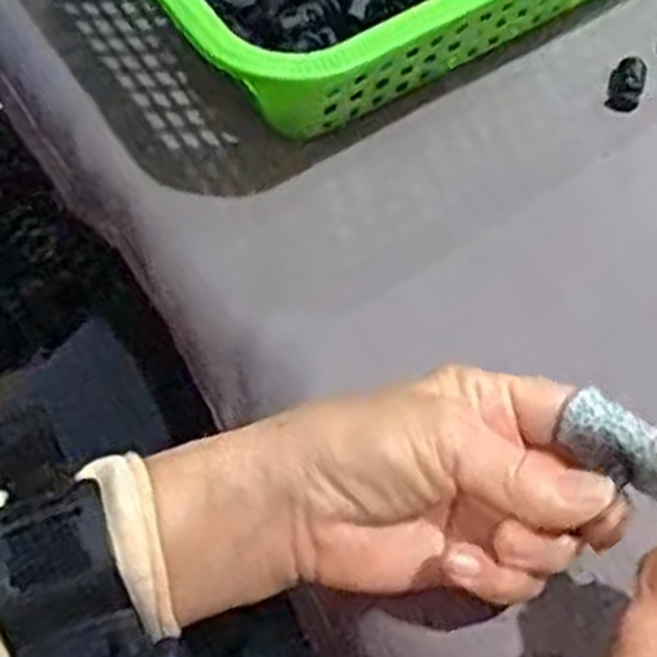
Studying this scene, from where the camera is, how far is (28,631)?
0.310 metres

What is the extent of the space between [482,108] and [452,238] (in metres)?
0.073

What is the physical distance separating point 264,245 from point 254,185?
32 mm

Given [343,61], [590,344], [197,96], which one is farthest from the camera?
[197,96]

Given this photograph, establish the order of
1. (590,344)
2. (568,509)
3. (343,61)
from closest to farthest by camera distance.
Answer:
(568,509) → (343,61) → (590,344)

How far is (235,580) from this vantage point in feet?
1.072

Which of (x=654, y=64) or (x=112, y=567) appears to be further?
(x=654, y=64)

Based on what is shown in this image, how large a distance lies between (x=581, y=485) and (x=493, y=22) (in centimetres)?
22.4

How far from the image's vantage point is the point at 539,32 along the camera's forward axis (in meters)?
0.475

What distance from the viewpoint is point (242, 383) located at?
0.410 metres

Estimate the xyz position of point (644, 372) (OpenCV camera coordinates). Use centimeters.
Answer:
(12.6, 1.7, 40.2)

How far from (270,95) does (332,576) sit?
0.582 feet

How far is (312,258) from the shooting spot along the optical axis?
1.357ft

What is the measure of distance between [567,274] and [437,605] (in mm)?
145

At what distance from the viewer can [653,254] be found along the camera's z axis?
0.421m

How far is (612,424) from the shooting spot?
0.333 m

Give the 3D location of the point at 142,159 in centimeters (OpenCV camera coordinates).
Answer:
(-8.0, -7.3, 44.0)

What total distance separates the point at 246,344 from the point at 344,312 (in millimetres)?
41

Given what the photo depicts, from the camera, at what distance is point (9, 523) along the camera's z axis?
1.042 ft

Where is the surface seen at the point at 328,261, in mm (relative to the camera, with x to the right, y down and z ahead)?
(0, -27, 414)

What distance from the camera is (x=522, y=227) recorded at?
16.71 inches

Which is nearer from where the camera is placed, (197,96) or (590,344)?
(590,344)
